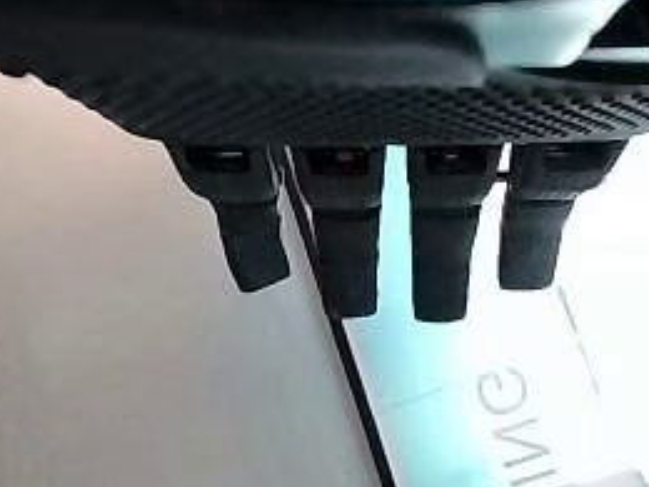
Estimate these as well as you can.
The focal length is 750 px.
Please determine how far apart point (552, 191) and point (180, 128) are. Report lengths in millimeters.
74
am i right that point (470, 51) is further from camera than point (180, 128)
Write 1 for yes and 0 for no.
0
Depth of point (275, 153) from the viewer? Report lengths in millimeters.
140
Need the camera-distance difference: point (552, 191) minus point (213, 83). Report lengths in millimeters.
59
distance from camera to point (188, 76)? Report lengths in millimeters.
73
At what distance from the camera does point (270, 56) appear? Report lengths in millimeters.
69
